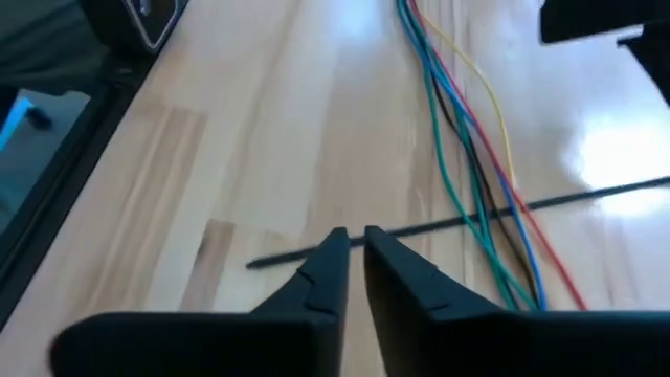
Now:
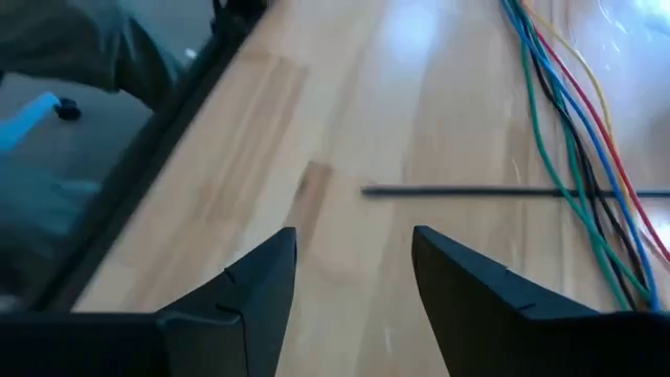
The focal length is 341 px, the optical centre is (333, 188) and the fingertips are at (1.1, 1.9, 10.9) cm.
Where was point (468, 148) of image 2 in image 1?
[373, 184]
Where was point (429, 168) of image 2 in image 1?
[334, 211]
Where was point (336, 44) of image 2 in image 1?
[234, 85]
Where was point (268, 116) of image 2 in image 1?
[164, 175]
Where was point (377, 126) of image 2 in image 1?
[280, 172]
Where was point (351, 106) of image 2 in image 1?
[252, 153]
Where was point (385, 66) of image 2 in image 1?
[287, 103]
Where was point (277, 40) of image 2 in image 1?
[171, 88]
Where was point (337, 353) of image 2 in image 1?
out of view
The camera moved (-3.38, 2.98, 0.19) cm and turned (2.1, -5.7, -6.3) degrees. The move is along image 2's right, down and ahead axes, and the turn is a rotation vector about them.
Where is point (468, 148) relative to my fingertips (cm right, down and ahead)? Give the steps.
Match in image 1: (373, 184)
Lens distortion: small
With the camera's turn undone = (373, 184) rotated by (-2.1, 5.7, 6.3) degrees = (407, 203)
Shift in x = 407 − 468 = -61 px
Pixels from centre = 407 − 333 = 74 px
Depth = (focal length × move right − pixels from centre × move ahead) / shift = (341 × (-3.38) − 74 × 0.19) / (-61) = (-1152.58 − 14.06) / (-61) = -1166.64 / (-61) = 19.1 cm
Right of the camera = (x − centre x) × depth / focal length = (468 − 333) × 19.1 / 341 = 7.6 cm
Down from the camera = (y − centre y) × depth / focal length = (148 − 188) × 19.1 / 341 = -2.2 cm
From the fingertips = (right, down, depth) − fingertips = (7.6, -2.2, 19.1) − (1.1, 1.9, 10.9) = (6.5, -4.1, 8.2) cm
Between the fingers? no
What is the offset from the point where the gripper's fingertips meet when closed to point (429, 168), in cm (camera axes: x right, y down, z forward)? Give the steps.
Match in image 1: (334, 211)
Lens distortion: small
With the camera's turn undone = (334, 211) rotated by (-2.1, 5.7, 6.3) degrees = (365, 226)
Shift in x = 365 − 429 = -64 px
Pixels from centre = 365 − 333 = 32 px
Depth = (focal length × move right − pixels from centre × move ahead) / shift = (341 × (-3.38) − 32 × 0.19) / (-64) = (-1152.58 − 6.08) / (-64) = -1158.66 / (-64) = 18.1 cm
Right of the camera = (x − centre x) × depth / focal length = (429 − 333) × 18.1 / 341 = 5.1 cm
Down from the camera = (y − centre y) × depth / focal length = (168 − 188) × 18.1 / 341 = -1.1 cm
From the fingertips = (right, down, depth) − fingertips = (5.1, -1.1, 18.1) − (1.1, 1.9, 10.9) = (4.0, -3.0, 7.2) cm
Between the fingers? no
